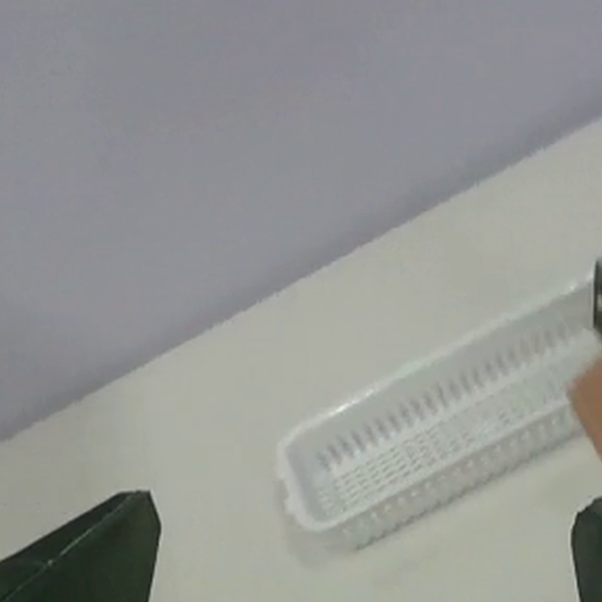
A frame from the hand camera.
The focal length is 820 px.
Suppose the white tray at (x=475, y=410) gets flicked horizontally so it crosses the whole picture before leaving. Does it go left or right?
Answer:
left
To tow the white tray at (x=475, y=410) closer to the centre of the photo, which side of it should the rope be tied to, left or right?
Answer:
left
